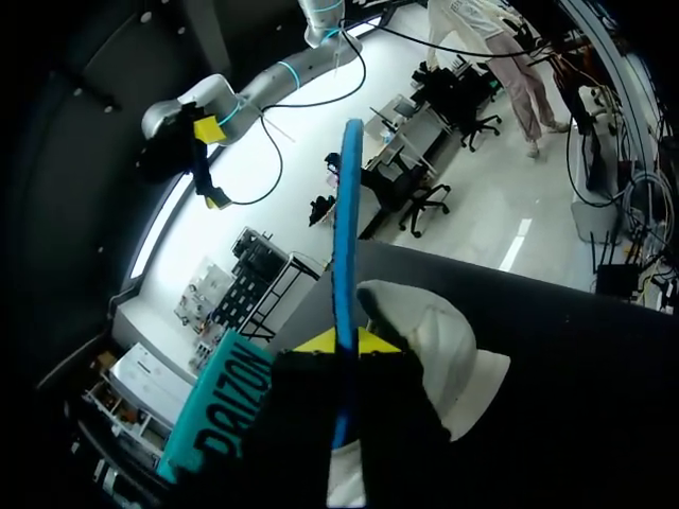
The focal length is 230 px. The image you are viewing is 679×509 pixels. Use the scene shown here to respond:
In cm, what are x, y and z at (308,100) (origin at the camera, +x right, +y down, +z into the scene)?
(-52.6, -225.3, 279.7)

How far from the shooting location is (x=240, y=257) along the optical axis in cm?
252.6

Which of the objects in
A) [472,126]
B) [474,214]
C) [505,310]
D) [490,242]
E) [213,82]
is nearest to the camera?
[505,310]

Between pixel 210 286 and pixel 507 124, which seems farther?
pixel 210 286

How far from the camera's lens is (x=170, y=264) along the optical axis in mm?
2747

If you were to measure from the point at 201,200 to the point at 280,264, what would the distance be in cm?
158.7

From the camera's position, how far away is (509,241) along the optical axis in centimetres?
104.4

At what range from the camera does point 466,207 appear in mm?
1651

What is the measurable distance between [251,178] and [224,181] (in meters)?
0.422

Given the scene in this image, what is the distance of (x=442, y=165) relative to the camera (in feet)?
8.724

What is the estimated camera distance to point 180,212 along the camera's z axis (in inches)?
105.41

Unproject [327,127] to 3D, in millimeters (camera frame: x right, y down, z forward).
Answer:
(-228, -1759, 2883)

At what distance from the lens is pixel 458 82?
1649 millimetres

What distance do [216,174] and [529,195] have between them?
138.42 inches

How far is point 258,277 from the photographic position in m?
2.560

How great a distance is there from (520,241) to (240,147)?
3323 mm

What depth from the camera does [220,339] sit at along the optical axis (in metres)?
2.901

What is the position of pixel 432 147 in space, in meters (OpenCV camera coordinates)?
(1.488, -1.701, 3.251)

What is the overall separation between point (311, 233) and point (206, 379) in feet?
9.107

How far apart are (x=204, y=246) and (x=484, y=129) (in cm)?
421.8

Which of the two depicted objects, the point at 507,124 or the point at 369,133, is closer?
the point at 507,124

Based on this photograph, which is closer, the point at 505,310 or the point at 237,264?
the point at 505,310

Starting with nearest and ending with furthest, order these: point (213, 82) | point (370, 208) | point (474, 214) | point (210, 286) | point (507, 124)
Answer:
point (213, 82) → point (474, 214) → point (507, 124) → point (210, 286) → point (370, 208)
